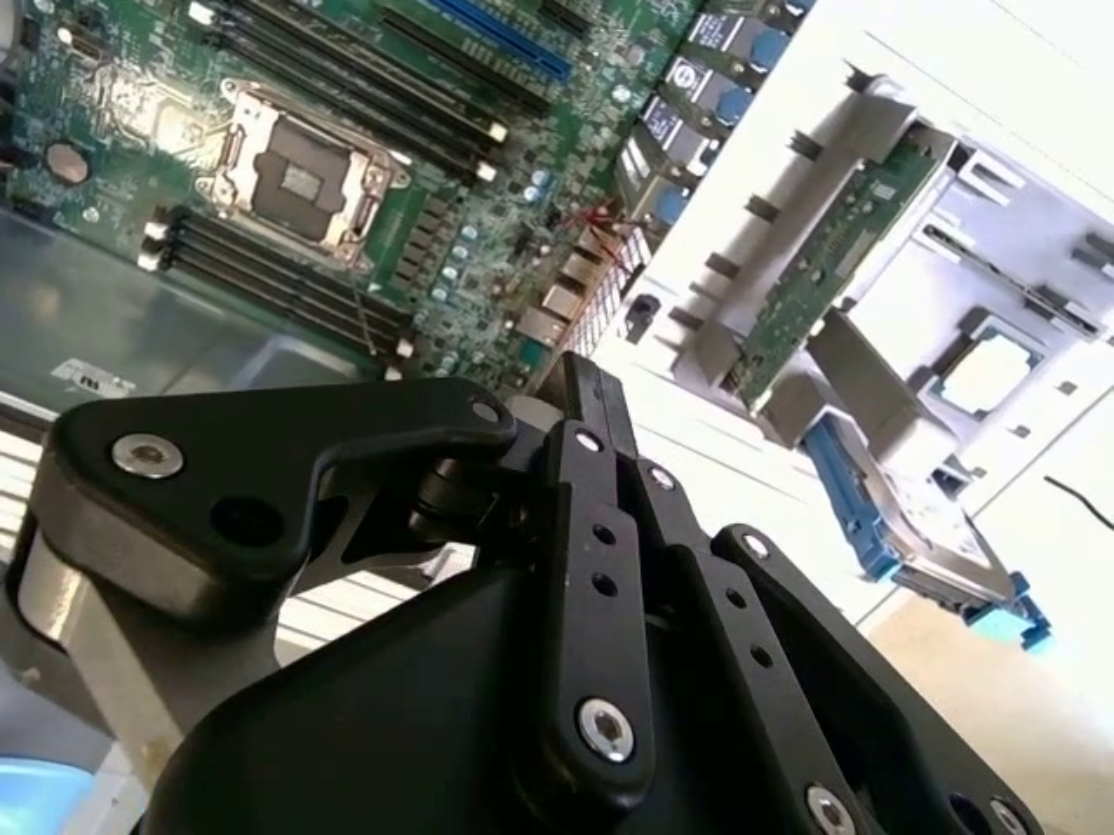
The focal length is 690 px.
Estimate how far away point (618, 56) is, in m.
0.339
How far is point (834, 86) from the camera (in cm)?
36.5
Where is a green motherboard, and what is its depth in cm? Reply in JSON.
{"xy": [126, 105], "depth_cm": 35.1}
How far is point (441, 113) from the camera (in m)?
0.350
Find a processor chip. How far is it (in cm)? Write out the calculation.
Location: (300, 178)
Endpoints: (269, 236), (323, 117)
Size in the image = sqrt((323 - 269)^2 + (236 - 117)^2) = 131 px
Physical size: about 7.3 cm
Distance = focal length * physical size / size in the image = 690 * 7.3 / 131 = 38.5 cm
